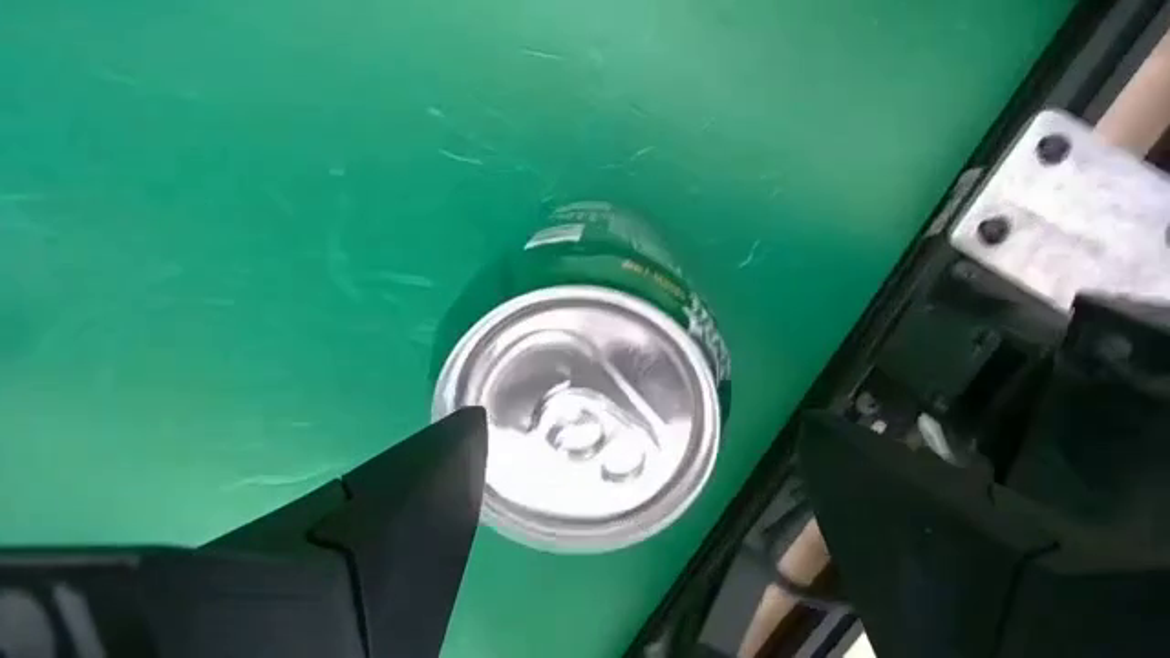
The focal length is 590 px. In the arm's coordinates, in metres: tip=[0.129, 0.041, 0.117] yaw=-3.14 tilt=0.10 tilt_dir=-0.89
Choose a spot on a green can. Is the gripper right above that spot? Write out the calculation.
Green can: pixel (584, 424)
Going straight down, the gripper lands at: (648, 415)
Error right in the picture ≈ -0.013 m
Error up in the picture ≈ -0.003 m
Picture right, in the arm's axes = (cos(yaw), sin(yaw)) = (cos(-3.14), sin(-3.14)) = (-1.000, -0.002)
Picture up, in the arm's axes = (-sin(yaw), cos(yaw)) = (0.002, -1.000)
Move = error right × picture right + error up × picture up = -0.013 × (-1.000, -0.002) + (-0.003) × (0.002, -1.000) = (0.013, 0.003) m
Target = tip + move = (0.129, 0.041) + (0.013, 0.003) = (0.142, 0.044) m
Length of the move = √(0.013² + 0.003²) = 0.013 m
Lined up (within 0.02 m)? 0.013 < 0.02, so yes
